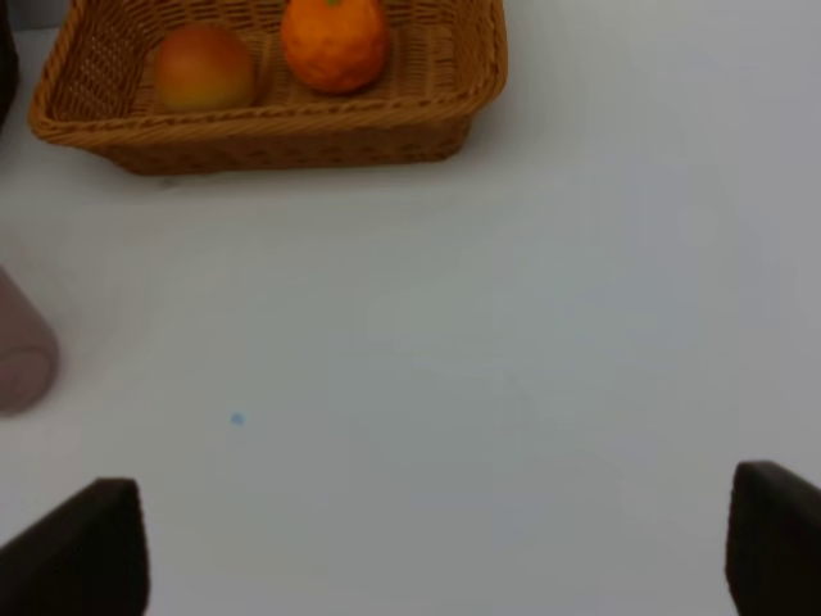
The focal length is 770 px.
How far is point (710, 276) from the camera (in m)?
0.446
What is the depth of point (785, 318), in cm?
42.7
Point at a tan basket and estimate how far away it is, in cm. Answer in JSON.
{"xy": [95, 103], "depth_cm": 52.8}
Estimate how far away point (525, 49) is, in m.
0.572
